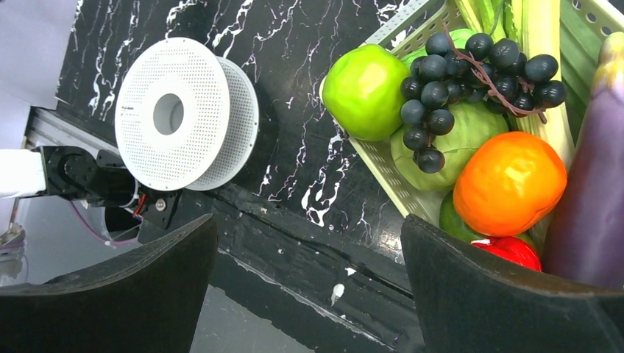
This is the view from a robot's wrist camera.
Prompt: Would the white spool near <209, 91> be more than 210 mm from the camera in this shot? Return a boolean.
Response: true

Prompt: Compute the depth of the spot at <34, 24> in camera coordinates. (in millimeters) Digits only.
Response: 581

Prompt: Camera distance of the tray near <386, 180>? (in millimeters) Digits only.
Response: 294

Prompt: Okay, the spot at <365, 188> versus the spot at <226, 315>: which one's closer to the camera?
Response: spot at <365, 188>

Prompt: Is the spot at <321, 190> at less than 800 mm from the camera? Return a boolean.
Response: true

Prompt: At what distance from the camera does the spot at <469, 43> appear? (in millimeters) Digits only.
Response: 220

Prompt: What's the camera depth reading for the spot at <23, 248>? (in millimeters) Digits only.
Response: 647

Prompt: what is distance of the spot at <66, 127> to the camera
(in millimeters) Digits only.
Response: 603

